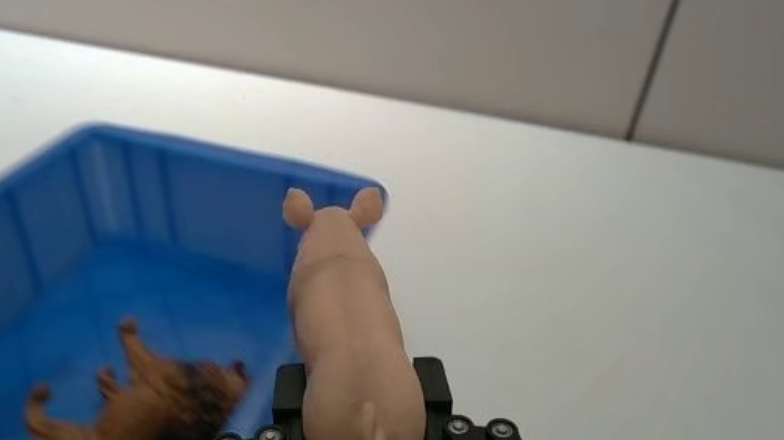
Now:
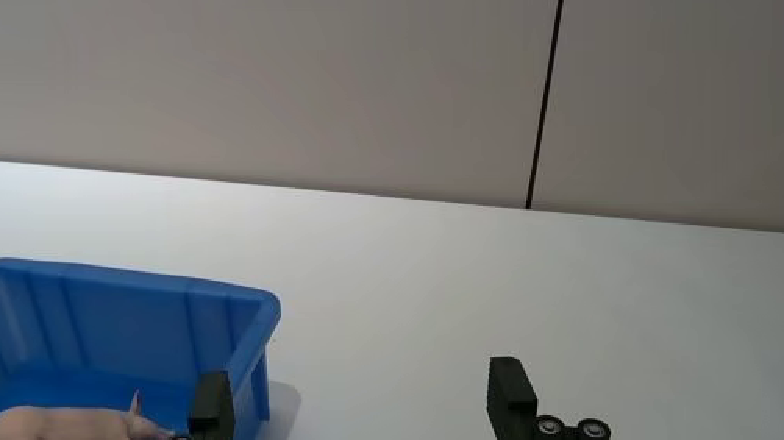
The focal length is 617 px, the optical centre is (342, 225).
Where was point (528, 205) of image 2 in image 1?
[630, 136]
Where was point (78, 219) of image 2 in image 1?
[161, 105]
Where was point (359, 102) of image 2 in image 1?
[461, 8]
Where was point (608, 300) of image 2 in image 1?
[712, 239]
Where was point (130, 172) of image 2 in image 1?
[211, 66]
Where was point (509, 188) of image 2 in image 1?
[611, 112]
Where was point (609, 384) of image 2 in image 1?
[713, 321]
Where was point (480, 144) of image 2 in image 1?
[585, 65]
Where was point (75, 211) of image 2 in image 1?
[158, 97]
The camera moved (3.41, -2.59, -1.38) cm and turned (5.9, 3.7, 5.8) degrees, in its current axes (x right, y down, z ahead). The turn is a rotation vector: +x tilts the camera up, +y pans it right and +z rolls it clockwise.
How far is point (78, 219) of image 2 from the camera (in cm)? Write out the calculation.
Same point in image 1: (161, 105)
Lens distortion: small
Without the rotation = (161, 105) rotated by (-5.9, -3.7, -5.8) degrees = (111, 189)
Shift in x = 111 − 78 = 33 px
Pixels from centre = 111 − 342 = -231 px
Depth = (focal length × move right − pixels from centre × move ahead) ÷ shift = (617 × 3.41 − (-231) × (-1.38)) ÷ 33 = (2103.97 − 318.78) ÷ 33 = 1785.19 ÷ 33 = 54.1 cm
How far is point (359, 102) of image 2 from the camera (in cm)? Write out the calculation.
Same point in image 1: (461, 8)
Lens distortion: small
Without the rotation = (461, 8) rotated by (-5.9, -3.7, -5.8) degrees = (399, 70)
Shift in x = 399 − 359 = 40 px
Pixels from centre = 399 − 342 = 57 px
Depth = (focal length × move right − pixels from centre × move ahead) ÷ shift = (617 × 3.41 − 57 × (-1.38)) ÷ 40 = (2103.97 − (-78.66)) ÷ 40 = 2182.63 ÷ 40 = 54.6 cm
